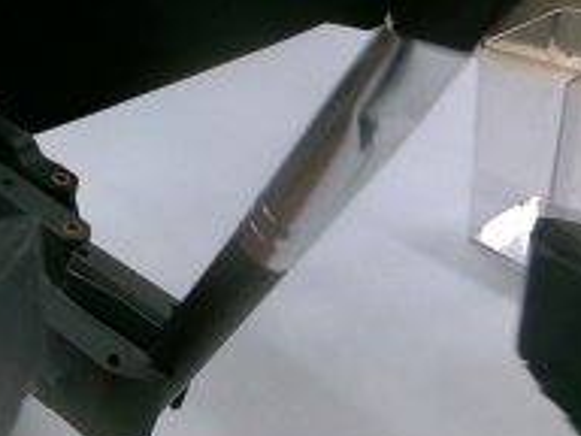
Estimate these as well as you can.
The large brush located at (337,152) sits 10 centimetres from the camera.
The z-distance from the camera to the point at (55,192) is 17 centimetres.
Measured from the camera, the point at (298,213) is 10 centimetres away.
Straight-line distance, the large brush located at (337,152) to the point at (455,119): 36 centimetres.
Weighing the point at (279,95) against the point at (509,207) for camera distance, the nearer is the point at (509,207).
